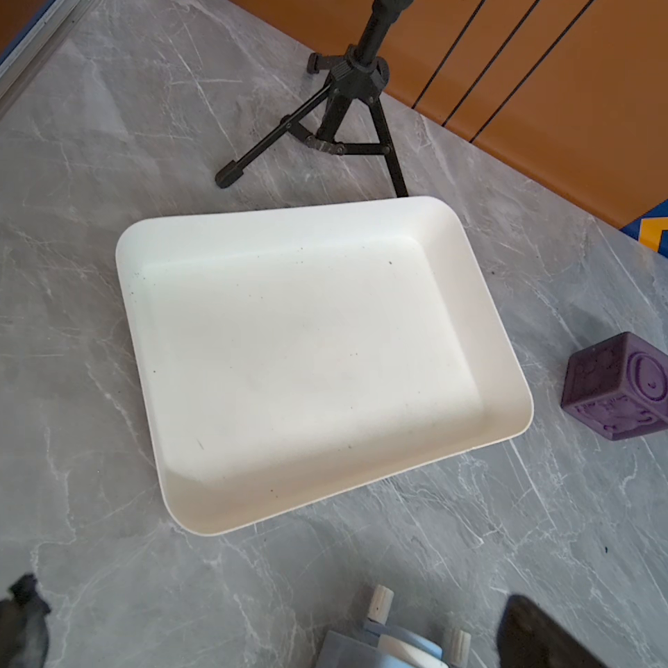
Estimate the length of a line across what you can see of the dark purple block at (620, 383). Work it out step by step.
Real size ≈ 8.5 cm
Edges: (617, 440), (624, 332)
Apparent size = √((624 − 617)² + (440 − 332)²) = 108 px
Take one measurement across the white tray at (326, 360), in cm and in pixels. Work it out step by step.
Real size ≈ 27.2 cm
Edges: (142, 390), (482, 277)
Apparent size = √((482 − 142)² + (390 − 277)²) = 358 px
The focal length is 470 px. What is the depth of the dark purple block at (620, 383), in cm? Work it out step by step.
Depth = focal length × real size / apparent size = 470 × 8.5 / 108 = 37.0 cm
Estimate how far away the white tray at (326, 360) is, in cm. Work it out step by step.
Depth = focal length × real size / apparent size = 470 × 27.2 / 358 = 35.7 cm
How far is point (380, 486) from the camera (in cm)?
33.2
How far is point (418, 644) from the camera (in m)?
0.24
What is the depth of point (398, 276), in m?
0.40
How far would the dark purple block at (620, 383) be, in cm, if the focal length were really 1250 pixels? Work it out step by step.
Depth = focal length × real size / apparent size = 1250 × 8.5 / 108 = 98.4 cm
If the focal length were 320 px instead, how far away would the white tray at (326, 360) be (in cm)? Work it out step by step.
Depth = focal length × real size / apparent size = 320 × 27.2 / 358 = 24.3 cm
